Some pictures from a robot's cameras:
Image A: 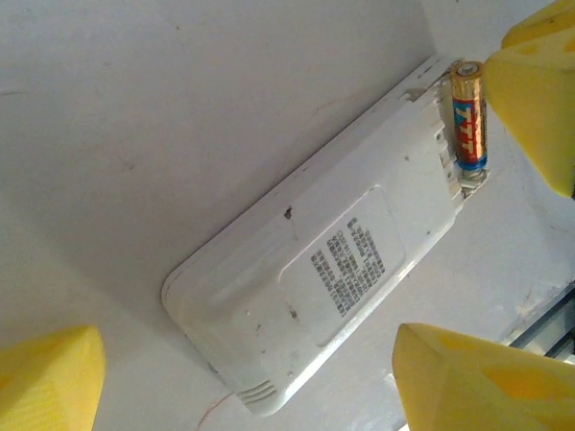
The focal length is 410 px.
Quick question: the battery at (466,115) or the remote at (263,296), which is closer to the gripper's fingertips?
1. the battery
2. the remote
2

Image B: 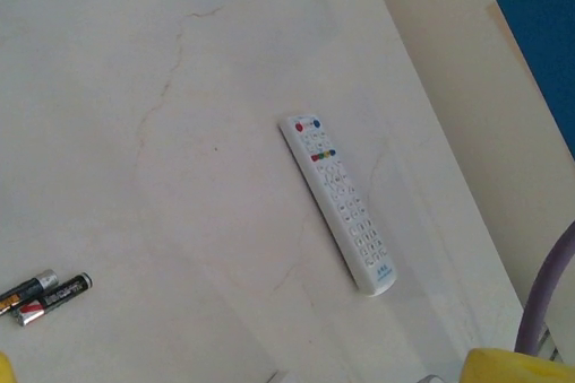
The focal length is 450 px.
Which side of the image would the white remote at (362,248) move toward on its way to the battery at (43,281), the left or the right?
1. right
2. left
2

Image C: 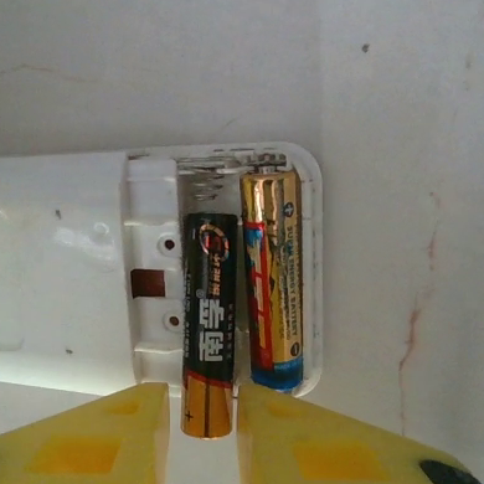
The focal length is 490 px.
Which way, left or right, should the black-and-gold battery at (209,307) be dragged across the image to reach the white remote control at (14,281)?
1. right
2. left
2

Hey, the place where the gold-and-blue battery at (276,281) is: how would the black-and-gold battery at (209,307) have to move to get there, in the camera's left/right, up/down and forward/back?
right 1.2 cm / up 0.5 cm / back 0.2 cm

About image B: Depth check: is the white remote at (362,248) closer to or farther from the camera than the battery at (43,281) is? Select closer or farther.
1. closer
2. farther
2

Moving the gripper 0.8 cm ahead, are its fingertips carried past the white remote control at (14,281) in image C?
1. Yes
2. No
2

